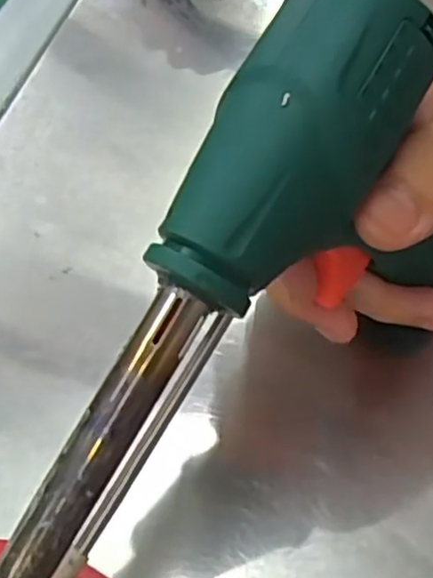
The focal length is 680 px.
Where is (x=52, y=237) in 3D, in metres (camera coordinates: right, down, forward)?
(-0.068, -0.022, 0.282)

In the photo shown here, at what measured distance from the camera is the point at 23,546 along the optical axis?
0.147 m

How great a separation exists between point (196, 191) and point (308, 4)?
5.3 cm

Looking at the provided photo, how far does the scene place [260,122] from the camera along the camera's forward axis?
0.489 ft

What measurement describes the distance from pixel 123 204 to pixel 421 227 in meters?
0.157

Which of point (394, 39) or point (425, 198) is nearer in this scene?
point (394, 39)

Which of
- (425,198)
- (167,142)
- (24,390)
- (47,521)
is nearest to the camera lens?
(47,521)

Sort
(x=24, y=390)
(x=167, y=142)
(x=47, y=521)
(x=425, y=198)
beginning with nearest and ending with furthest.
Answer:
(x=47, y=521), (x=425, y=198), (x=24, y=390), (x=167, y=142)

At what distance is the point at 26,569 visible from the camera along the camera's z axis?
0.481ft

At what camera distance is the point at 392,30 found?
0.151 metres

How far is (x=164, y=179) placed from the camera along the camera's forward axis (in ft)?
1.005

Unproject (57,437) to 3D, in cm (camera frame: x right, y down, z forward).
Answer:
(-5.2, 4.8, 23.2)

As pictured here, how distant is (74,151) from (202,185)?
7.29 inches

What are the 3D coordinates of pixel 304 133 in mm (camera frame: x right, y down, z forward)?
(19, -34, 148)

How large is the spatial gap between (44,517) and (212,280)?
0.060 m

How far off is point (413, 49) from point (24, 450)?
17.0 cm

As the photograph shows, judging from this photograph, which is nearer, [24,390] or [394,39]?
[394,39]

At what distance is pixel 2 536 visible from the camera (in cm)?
20.8

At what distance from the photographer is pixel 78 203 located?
296 millimetres

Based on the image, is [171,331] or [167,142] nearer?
[171,331]

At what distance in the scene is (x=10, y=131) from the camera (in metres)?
0.325

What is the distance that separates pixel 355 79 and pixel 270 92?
0.064 feet

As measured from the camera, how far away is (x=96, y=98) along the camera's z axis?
0.348 meters
